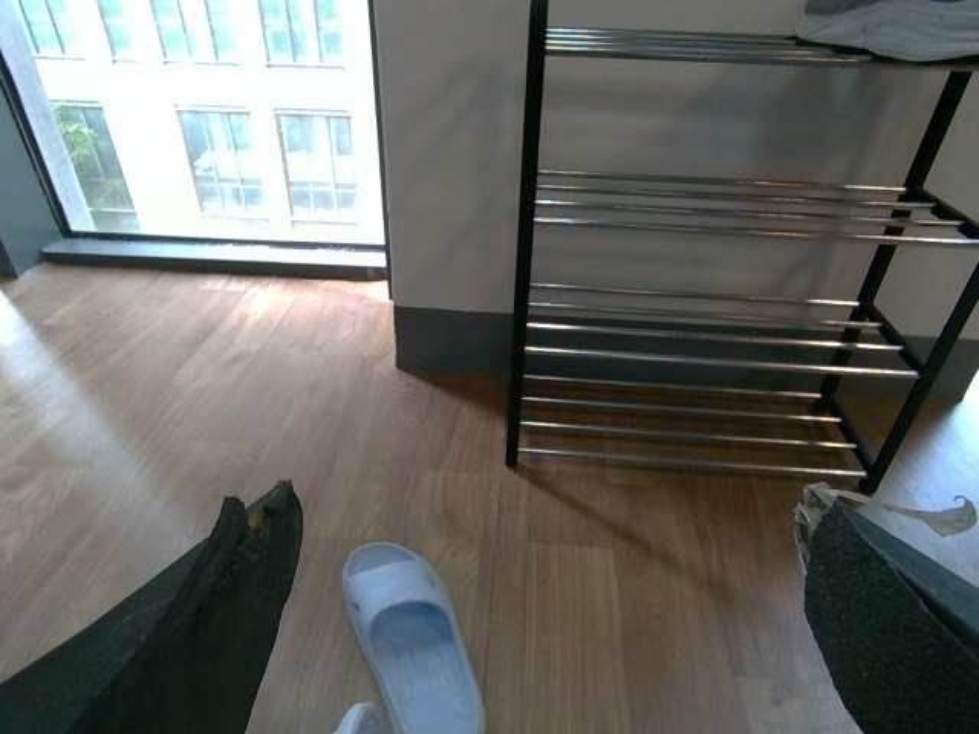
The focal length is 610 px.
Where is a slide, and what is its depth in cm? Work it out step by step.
Pixel: (410, 644)
Endpoints: (367, 657), (458, 628)
Size in the image = sqrt((458 - 367)^2 + (657 - 628)^2) = 96 px
Actual size ≈ 9.4 cm
Distance = focal length * actual size / size in the image = 610 * 9.4 / 96 = 59.7 cm
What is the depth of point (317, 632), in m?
0.626
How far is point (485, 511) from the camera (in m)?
0.759
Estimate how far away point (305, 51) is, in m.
1.335
